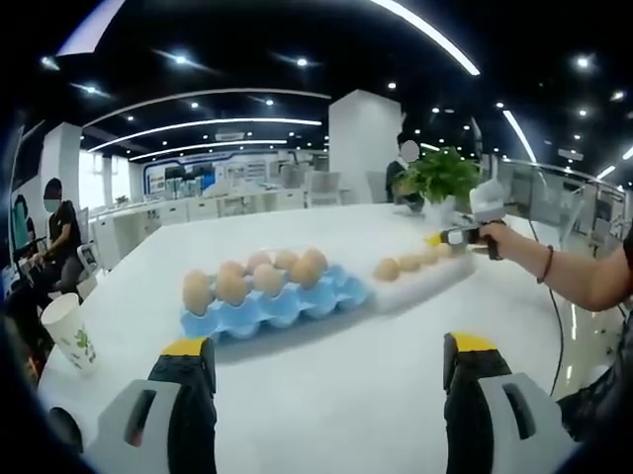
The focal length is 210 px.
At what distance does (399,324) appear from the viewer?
23.8 cm

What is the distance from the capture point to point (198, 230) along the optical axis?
0.720 metres

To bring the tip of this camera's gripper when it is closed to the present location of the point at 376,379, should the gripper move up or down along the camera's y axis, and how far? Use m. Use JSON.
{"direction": "down", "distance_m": 0.079}

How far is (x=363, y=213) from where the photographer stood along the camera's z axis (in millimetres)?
1009

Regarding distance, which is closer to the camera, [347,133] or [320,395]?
[320,395]

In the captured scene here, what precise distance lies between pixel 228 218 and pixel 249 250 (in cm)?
52.7

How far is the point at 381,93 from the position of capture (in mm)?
3227

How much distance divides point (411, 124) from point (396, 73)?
1.769 meters

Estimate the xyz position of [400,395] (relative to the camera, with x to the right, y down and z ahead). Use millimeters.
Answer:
(66, 136, 139)

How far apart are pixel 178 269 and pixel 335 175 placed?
2.973 meters

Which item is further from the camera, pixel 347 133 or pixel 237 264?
pixel 347 133

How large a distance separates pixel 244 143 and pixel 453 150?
18.562 feet

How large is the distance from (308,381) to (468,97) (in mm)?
4813

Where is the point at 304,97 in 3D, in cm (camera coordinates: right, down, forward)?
(-45.6, -311.1, 377.3)

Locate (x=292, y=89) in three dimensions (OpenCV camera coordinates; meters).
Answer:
(-0.636, -2.928, 3.259)

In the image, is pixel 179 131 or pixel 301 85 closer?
pixel 301 85

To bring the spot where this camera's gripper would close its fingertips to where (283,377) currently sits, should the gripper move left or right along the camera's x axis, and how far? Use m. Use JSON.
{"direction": "left", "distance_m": 0.037}

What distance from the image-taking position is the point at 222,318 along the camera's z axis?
202 mm

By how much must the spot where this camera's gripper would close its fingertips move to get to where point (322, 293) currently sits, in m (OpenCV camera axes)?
(0.000, 0.017, 0.135)

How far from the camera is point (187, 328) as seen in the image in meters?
0.182

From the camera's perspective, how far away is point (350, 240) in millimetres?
587

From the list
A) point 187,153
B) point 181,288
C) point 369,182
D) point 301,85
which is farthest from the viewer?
point 187,153

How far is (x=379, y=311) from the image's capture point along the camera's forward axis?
0.268m

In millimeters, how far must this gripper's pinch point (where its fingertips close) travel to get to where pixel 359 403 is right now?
93

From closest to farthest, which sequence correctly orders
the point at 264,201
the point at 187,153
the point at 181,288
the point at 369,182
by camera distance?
1. the point at 181,288
2. the point at 369,182
3. the point at 264,201
4. the point at 187,153

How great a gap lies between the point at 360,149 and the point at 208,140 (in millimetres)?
4275

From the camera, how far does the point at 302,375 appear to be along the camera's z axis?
168mm
